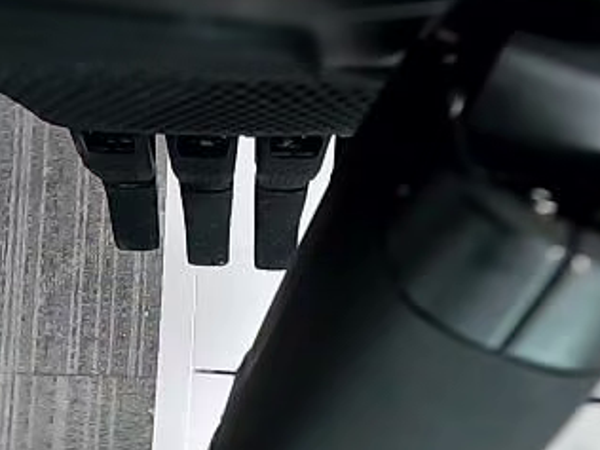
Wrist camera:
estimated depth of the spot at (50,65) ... 6 cm
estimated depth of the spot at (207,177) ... 13 cm
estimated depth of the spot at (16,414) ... 54 cm
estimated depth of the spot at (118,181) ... 13 cm
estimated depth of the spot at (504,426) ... 5 cm
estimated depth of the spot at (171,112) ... 8 cm
